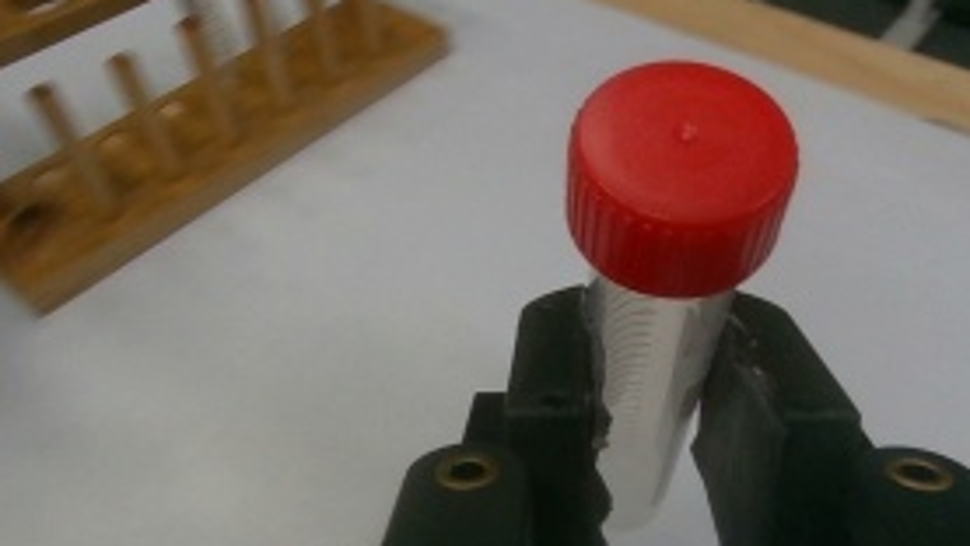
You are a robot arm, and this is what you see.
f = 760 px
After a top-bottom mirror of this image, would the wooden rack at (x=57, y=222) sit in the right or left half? Left.
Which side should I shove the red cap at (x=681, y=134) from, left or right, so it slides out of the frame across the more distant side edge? Right.
